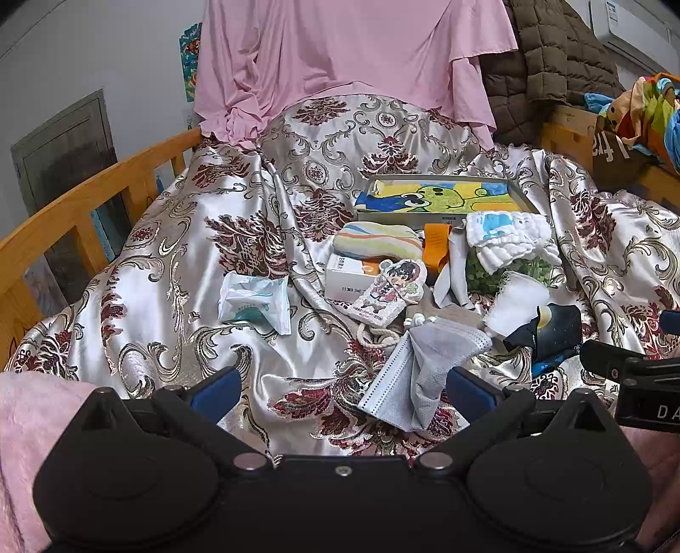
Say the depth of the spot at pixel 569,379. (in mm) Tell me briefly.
Approximately 249mm.

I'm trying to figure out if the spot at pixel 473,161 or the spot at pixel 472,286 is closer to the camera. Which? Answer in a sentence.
It's the spot at pixel 472,286.

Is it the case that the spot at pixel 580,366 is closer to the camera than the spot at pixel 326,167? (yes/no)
yes

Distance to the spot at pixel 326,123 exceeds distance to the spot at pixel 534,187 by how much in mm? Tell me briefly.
By about 209mm.

